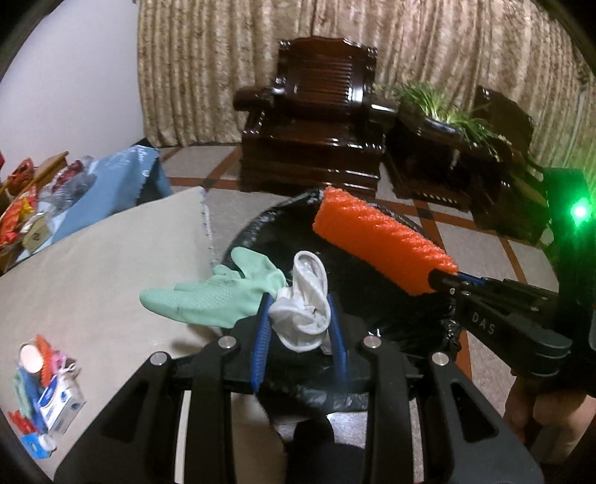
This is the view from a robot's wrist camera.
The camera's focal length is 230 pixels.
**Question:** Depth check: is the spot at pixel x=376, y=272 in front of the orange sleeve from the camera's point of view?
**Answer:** no

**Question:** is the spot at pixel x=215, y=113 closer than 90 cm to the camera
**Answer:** no

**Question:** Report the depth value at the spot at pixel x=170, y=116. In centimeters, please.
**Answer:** 178.5 cm

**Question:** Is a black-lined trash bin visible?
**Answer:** yes

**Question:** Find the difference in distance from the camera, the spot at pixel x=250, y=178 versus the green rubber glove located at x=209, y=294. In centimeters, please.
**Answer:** 115.7 cm

